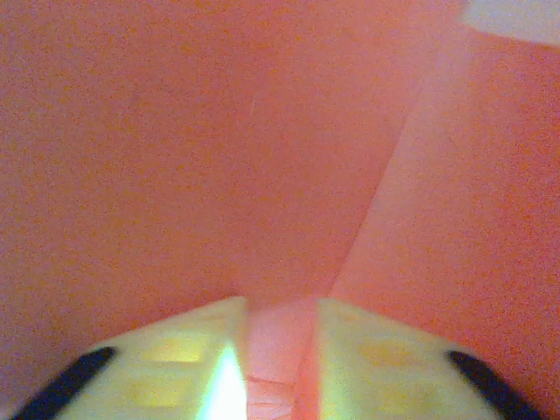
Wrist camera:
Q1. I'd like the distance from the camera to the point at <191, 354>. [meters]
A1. Roughly 0.072 meters.

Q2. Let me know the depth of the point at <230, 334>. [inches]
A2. I'd say 2.9 inches.

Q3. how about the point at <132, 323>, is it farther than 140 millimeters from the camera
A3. No

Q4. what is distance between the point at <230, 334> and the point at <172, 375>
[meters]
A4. Close to 0.017 meters.

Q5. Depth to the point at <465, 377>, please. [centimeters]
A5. Roughly 5.7 centimeters.

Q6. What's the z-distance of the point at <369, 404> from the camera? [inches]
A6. Somewhere near 2.0 inches.

